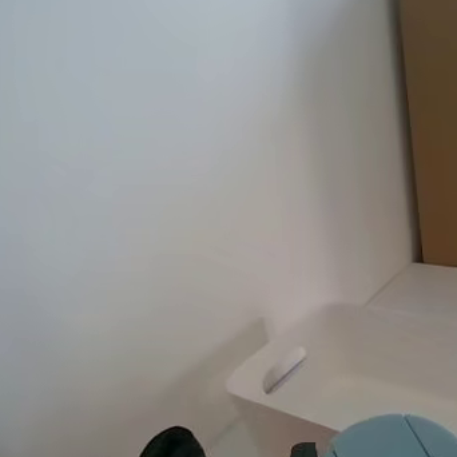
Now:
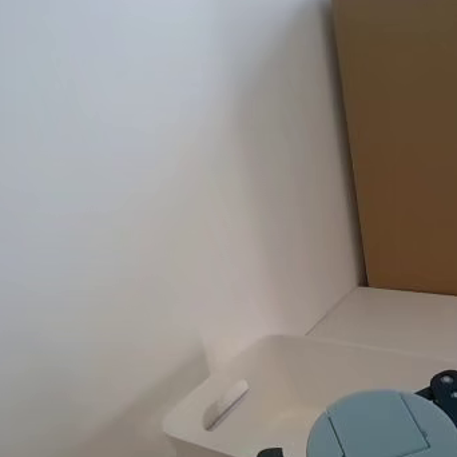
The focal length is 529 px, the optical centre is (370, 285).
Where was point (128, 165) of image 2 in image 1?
[199, 132]
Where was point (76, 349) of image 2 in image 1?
[148, 308]
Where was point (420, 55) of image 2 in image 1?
out of view
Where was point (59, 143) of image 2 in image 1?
[136, 110]
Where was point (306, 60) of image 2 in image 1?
[370, 32]
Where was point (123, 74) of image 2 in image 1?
[196, 43]
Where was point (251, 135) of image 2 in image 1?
[315, 106]
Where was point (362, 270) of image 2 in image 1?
[418, 247]
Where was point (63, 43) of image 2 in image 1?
[141, 12]
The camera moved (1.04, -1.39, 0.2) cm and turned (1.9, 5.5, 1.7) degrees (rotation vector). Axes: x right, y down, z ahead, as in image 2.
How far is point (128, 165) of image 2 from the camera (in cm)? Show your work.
Same point in image 1: (199, 132)
Lens distortion: small
Without the rotation = (199, 132) rotated by (-1.9, -5.5, -1.7) degrees = (138, 152)
Parallax in y = 152 - 165 = -13 px
Pixels from centre = 152 - 285 = -133 px
Depth = (focal length * move down - pixels from centre * move ahead) / parallax = (529 * (-1.39) - (-133) * 0.2) / (-13) = (-735.31 - (-26.6)) / (-13) = -708.71 / (-13) = 54.5 cm
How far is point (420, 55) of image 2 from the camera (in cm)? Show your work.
Same point in image 1: out of view, so can't triangulate
Estimated depth ≈ 77.9 cm
